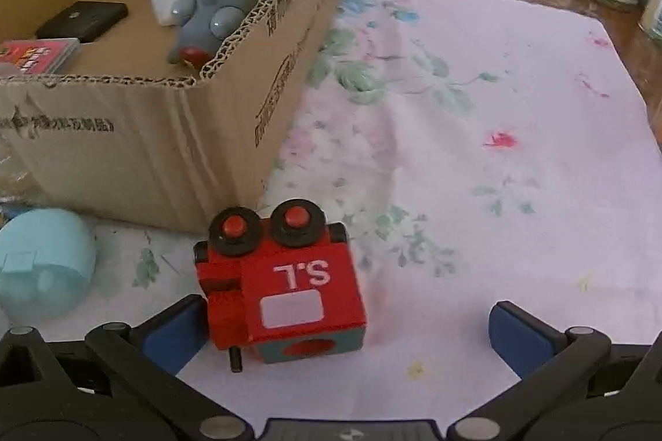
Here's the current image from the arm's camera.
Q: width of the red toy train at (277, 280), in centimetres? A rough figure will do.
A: 5 cm
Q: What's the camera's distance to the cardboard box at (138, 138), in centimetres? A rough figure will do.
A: 12 cm
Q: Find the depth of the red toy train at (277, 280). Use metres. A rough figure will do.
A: 0.13 m
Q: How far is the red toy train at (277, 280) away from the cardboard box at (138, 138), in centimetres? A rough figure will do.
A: 6 cm
